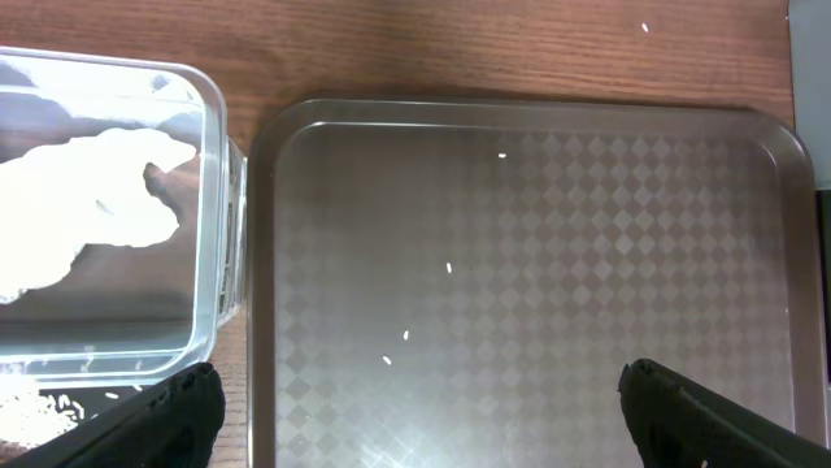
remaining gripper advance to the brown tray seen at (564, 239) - 19.8 cm.
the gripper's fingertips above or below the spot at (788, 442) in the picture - Above.
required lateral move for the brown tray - Right.
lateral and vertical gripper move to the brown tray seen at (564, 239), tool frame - Right by 10.4 cm, down by 6.3 cm.
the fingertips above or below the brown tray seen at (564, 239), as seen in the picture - Below.
